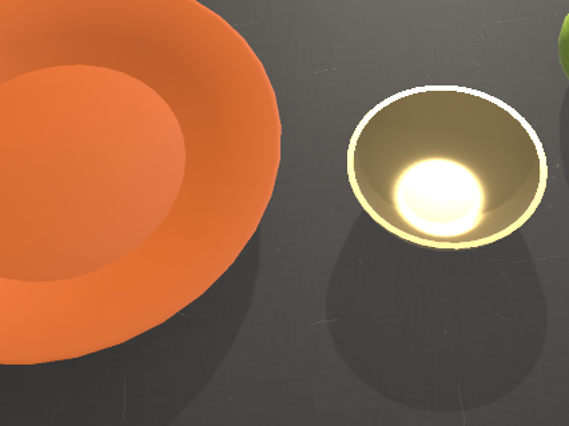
Using depth, how far is the plate @ (47, 168) from the spot at pixel (493, 147), in cm?
My estimate is 22.9 centimetres.
Using depth, how far is the bowl @ (446, 167) from the spot at pixel (496, 115), in cm?
My estimate is 3.5 centimetres.
Using depth, how far is the spot at pixel (187, 142) from the spot at pixel (118, 262), in cm?
My estimate is 7.7 centimetres.
